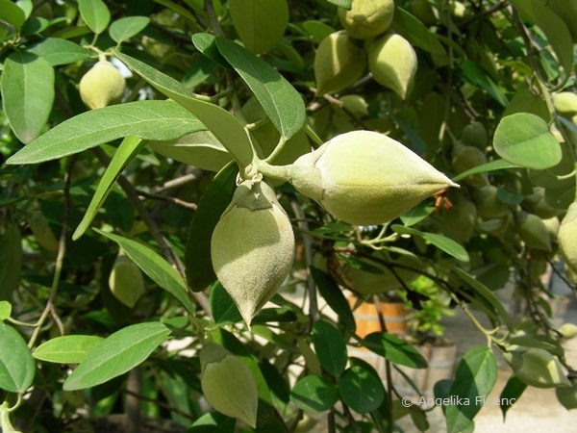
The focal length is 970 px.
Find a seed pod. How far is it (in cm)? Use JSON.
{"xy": [365, 177], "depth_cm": 20.9}
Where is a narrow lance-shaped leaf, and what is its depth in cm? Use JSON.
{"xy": [109, 130], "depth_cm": 21.4}
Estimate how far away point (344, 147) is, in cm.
21.3
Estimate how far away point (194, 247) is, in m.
0.278
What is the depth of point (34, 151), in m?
0.213
